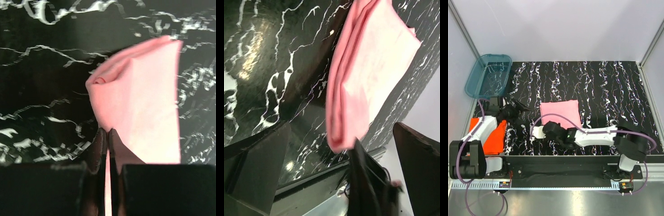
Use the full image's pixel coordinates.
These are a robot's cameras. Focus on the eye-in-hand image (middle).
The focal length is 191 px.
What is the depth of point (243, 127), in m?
0.197
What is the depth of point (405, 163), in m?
0.123
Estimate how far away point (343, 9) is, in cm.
21.1
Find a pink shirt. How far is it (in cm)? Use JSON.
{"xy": [372, 64], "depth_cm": 28.6}
